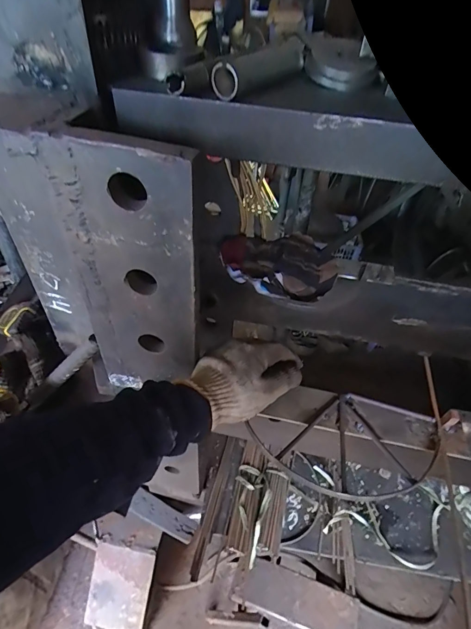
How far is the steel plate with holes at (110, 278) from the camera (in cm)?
37.1
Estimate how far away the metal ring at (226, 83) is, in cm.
30.8
